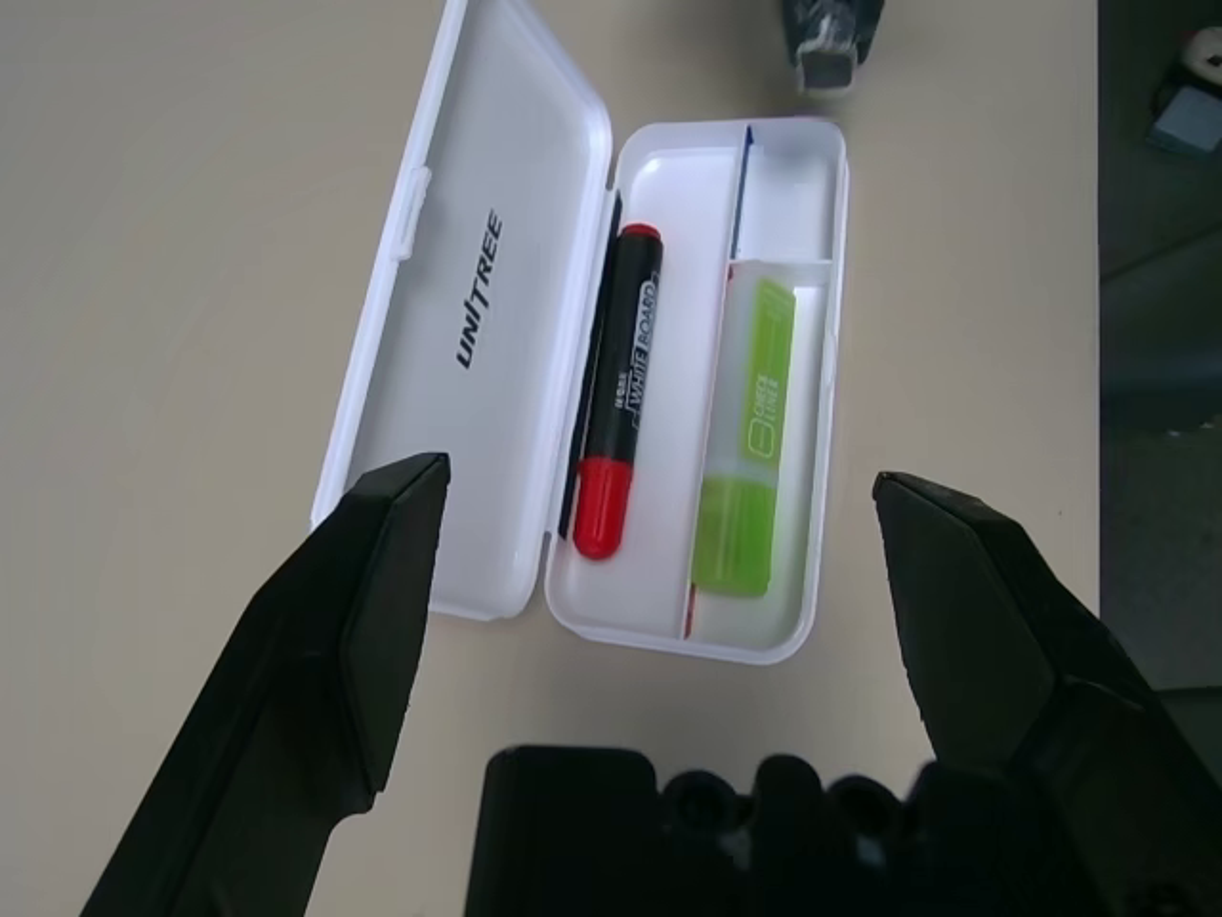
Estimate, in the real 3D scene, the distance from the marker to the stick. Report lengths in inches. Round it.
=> Just about 2 in.
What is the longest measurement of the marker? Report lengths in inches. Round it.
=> Around 5 in, longest side.
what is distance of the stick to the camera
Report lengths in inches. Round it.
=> 10 in or so.
